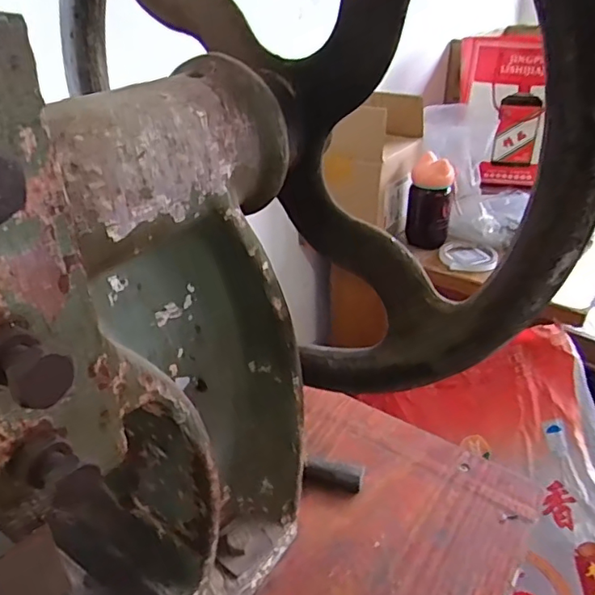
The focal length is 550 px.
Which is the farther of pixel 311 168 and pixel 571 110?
pixel 311 168

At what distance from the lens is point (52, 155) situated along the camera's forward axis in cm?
16.2

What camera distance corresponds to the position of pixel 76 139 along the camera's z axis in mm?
233

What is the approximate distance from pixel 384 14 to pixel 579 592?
30.35 inches

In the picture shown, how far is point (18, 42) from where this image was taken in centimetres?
14.5

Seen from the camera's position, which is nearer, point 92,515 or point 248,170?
point 248,170

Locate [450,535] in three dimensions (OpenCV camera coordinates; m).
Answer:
(0.129, 0.201, 0.464)

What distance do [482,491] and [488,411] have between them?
11.57 inches

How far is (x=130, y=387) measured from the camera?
0.247 m

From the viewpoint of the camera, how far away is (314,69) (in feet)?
1.107

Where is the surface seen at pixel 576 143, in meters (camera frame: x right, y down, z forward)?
(0.130, -0.072, 0.257)

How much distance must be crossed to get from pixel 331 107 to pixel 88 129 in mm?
158

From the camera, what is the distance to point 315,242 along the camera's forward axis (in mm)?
402

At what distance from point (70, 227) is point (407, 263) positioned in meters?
0.234

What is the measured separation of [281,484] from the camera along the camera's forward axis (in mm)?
447

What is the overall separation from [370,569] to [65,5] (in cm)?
50.3

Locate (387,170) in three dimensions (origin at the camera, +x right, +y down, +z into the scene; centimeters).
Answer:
(14.0, -19.8, 85.7)

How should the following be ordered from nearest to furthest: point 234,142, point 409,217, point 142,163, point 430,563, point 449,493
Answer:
point 142,163, point 234,142, point 430,563, point 449,493, point 409,217

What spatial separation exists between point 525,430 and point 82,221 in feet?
2.350

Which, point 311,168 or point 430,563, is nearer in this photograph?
point 311,168

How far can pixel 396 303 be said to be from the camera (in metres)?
0.375

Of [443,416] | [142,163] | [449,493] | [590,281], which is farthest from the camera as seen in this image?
[590,281]

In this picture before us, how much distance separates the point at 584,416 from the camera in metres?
0.777
